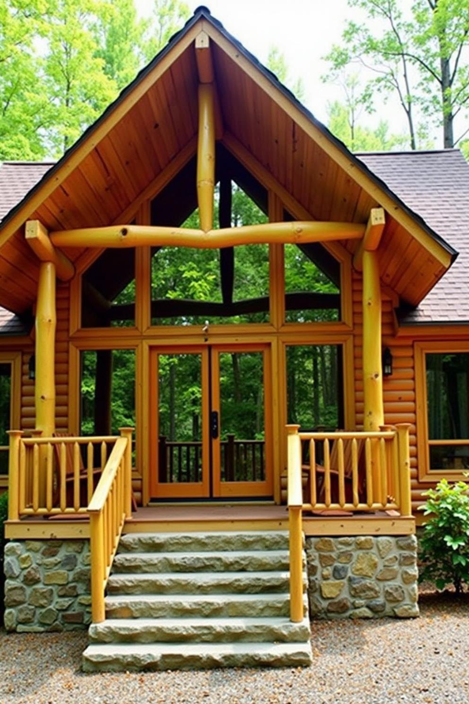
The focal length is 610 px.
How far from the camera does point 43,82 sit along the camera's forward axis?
16.3m

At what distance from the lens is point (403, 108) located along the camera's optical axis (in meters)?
19.7

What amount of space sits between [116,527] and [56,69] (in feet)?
46.8

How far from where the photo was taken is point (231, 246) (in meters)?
7.55

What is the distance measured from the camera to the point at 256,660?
15.2 feet

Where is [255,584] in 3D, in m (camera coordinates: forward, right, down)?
(5.34, 0.18, 2.02)

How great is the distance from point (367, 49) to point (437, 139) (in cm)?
356

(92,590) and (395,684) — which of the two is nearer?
(395,684)

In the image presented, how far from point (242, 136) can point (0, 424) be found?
5006mm

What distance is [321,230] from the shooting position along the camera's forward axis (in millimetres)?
6914

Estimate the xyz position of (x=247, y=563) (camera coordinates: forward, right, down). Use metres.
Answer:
(5.57, 0.12, 1.93)

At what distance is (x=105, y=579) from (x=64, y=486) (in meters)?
1.05

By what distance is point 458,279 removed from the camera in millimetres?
8164

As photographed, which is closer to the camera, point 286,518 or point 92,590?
point 92,590

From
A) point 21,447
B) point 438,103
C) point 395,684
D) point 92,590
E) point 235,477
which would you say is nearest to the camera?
point 395,684

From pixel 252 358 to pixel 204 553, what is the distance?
9.12 feet

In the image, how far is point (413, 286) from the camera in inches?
283

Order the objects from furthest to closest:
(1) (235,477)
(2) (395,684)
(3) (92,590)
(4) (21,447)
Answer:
(1) (235,477), (4) (21,447), (3) (92,590), (2) (395,684)

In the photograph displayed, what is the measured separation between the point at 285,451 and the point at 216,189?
3504mm

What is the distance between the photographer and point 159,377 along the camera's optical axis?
777cm

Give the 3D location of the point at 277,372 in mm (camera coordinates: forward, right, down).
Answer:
(7613, 533, 250)

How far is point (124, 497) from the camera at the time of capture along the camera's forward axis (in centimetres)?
622

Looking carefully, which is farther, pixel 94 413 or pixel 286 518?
pixel 94 413
